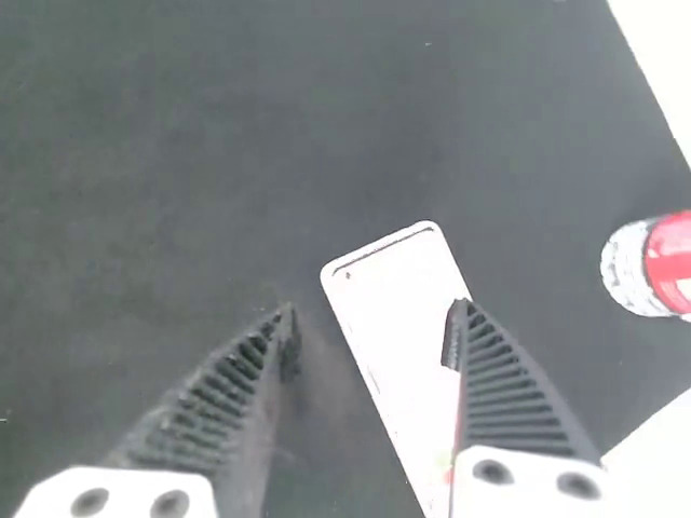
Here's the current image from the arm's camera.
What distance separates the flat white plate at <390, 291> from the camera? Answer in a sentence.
From the lens, the flat white plate at <390, 291> is about 26.7 cm away.

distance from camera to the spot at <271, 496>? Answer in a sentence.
The camera sees the spot at <271, 496> at a depth of 24.5 cm.

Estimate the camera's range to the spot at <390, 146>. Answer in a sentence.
The spot at <390, 146> appears at a camera distance of 27.9 cm.

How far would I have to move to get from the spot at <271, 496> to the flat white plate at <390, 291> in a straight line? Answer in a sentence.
The distance of the spot at <271, 496> from the flat white plate at <390, 291> is about 12.0 cm.

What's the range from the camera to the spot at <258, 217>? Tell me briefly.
The spot at <258, 217> is at a depth of 25.7 cm.

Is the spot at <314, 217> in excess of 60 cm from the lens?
No

